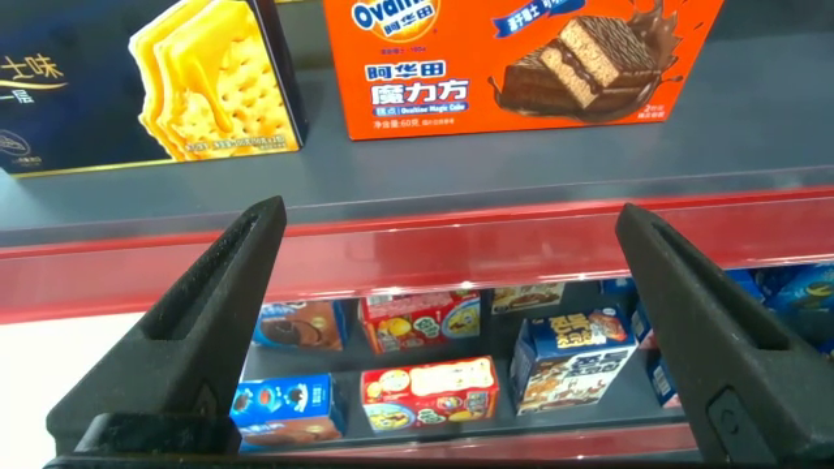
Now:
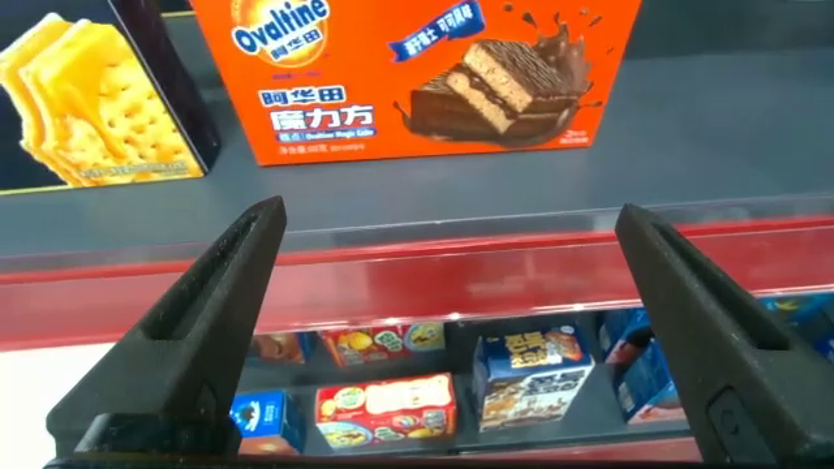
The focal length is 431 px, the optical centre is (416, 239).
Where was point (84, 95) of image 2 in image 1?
[206, 70]
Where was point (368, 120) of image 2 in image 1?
[462, 95]
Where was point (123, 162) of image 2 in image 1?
[227, 136]
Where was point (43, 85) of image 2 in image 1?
[172, 59]
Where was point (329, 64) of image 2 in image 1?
[435, 39]
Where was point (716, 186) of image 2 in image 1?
[791, 156]
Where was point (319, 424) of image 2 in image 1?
[366, 405]
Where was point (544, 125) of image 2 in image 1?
[625, 100]
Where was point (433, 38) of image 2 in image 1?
[535, 14]
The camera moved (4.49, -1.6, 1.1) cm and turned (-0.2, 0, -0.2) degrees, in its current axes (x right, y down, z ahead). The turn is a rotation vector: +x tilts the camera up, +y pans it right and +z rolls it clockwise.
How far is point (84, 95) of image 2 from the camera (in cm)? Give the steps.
Same point in image 1: (206, 70)
Lens distortion: small
With the camera's turn undone = (206, 70) rotated by (0.2, 0, 0.2) degrees = (206, 68)
Shift in x = 206 - 84 = 122 px
Pixels from centre = 206 - 416 = -210 px
Depth = (focal length · move right - pixels from centre · move ahead) / shift = (431 · 4.49 - (-210) · 1.1) / 122 = (1935.19 - (-231)) / 122 = 2166.19 / 122 = 17.8 cm
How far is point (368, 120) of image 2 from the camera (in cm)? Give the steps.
Same point in image 1: (462, 95)
Lens distortion: small
With the camera's turn undone = (462, 95) rotated by (0.2, 0, 0.2) degrees = (463, 93)
Shift in x = 463 - 368 = 95 px
Pixels from centre = 463 - 416 = 47 px
Depth = (focal length · move right - pixels from centre · move ahead) / shift = (431 · 4.49 - 47 · 1.1) / 95 = (1935.19 - 51.7) / 95 = 1883.49 / 95 = 19.8 cm
